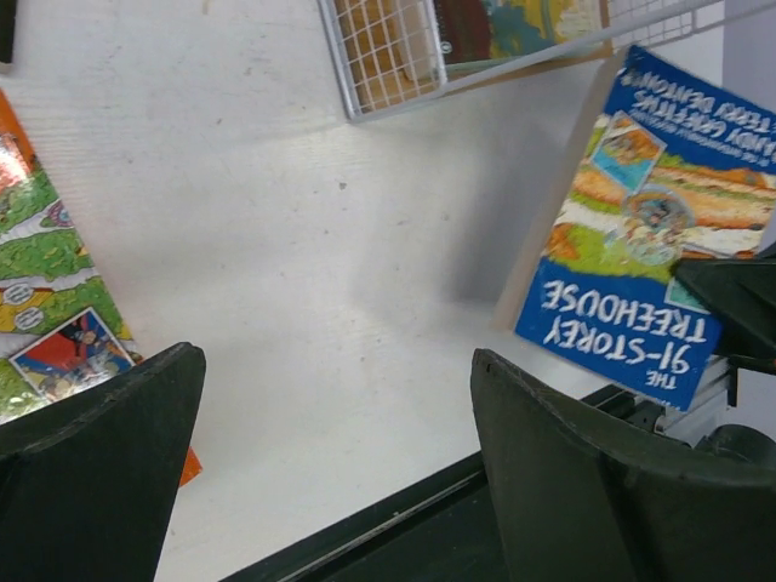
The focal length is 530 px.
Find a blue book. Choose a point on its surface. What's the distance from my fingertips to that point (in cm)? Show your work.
Where the fingertips would meet: pixel (334, 357), depth ~ 14.9 cm
Blue book: pixel (663, 197), depth ~ 32.2 cm
Ahead = object depth - fingertip depth = 32.2 - 14.9 = 17.3 cm
Right of the fingertips ~ 19.8 cm
Down from the fingertips ~ -7.9 cm
Straight-line distance = sqrt(ahead**2 + right**2 + down**2) = sqrt(17.3**2 + 19.8**2 + (-7.9)**2) = 27.5 cm
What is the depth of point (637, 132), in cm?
32.1
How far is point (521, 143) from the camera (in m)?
0.43
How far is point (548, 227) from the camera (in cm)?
31.9
